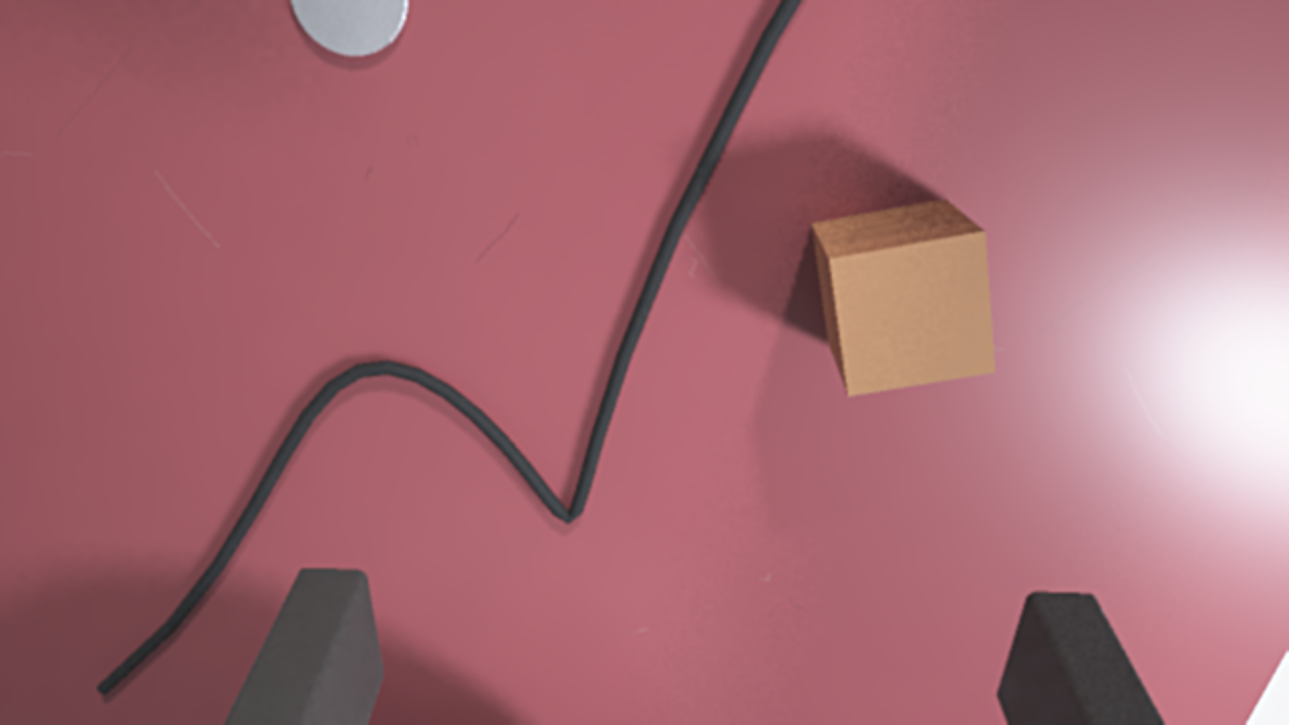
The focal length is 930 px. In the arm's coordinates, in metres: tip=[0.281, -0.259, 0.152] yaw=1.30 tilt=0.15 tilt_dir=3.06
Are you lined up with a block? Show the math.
Block: at (905, 297)
Spot straight below the gripper: (692, 315)
Gap right in the picture: about 0.042 m
Gap up in the picture: about 0.016 m
Picture right, in the arm's axes = (cos(yaw), sin(yaw)) = (cos(1.30), sin(1.30)) = (0.267, 0.964)
Picture up, in the arm's axes = (-sin(yaw), cos(yaw)) = (-0.964, 0.267)
Move = gap right * picture right + gap up * picture up = 0.042 * (0.267, 0.964) + 0.016 * (-0.964, 0.267) = (-0.004, 0.045) m
Target = tip + move = (0.281, -0.259) + (-0.004, 0.045) = (0.277, -0.214) m
Length of the move = sqrt((-0.004)^2 + 0.045^2) = 0.045 m
Lined up (within 0.02 m)? 0.045 >= 0.02, so no
